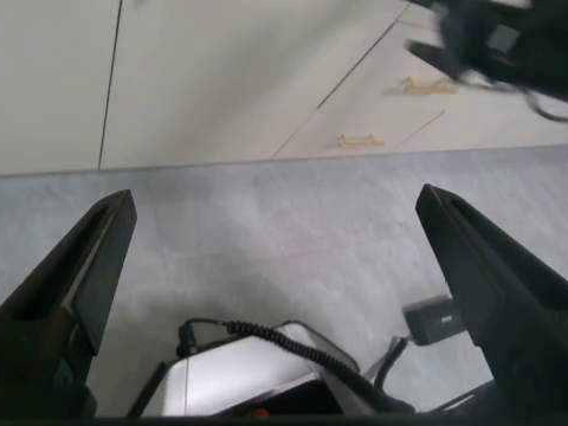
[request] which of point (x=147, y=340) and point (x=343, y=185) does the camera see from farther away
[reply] point (x=343, y=185)
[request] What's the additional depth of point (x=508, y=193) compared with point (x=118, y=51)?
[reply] 107.5 cm
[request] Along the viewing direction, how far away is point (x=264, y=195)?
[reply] 101.7 cm
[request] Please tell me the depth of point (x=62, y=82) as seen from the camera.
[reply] 47.8 cm
